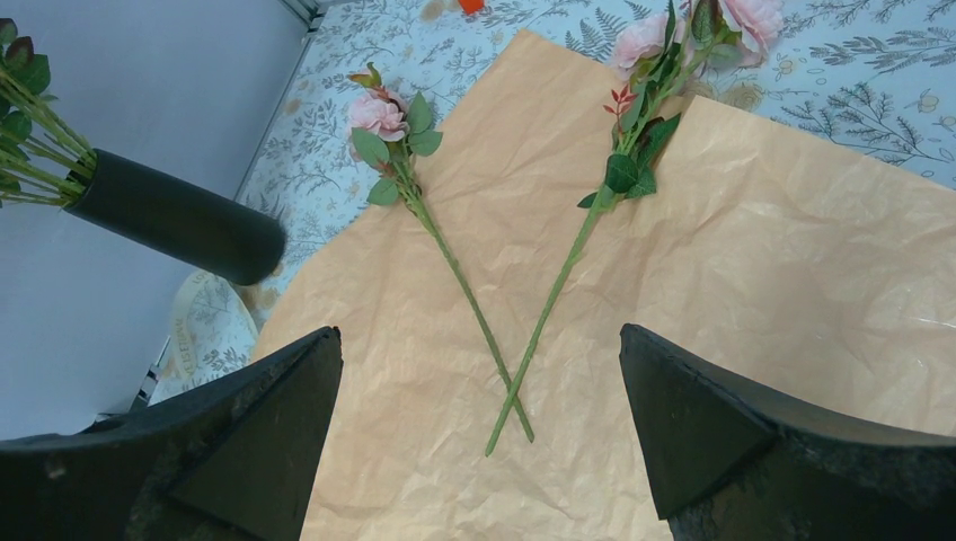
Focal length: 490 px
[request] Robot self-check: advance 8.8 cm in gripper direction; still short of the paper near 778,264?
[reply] Yes
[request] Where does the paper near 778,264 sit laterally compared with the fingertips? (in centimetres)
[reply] Right 20 cm
